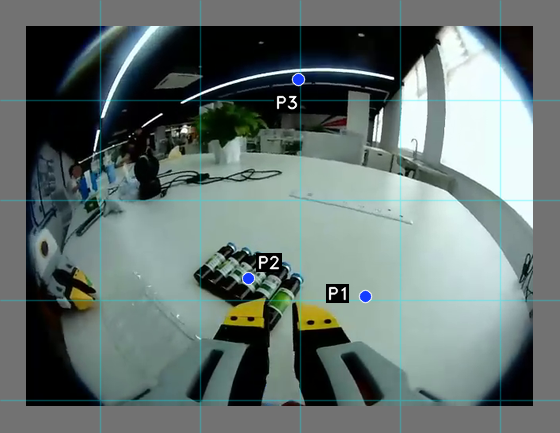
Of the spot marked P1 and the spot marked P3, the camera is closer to the spot marked P1.
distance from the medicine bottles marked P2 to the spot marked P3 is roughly 5646 mm
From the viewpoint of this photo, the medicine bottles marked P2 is 167 mm away.
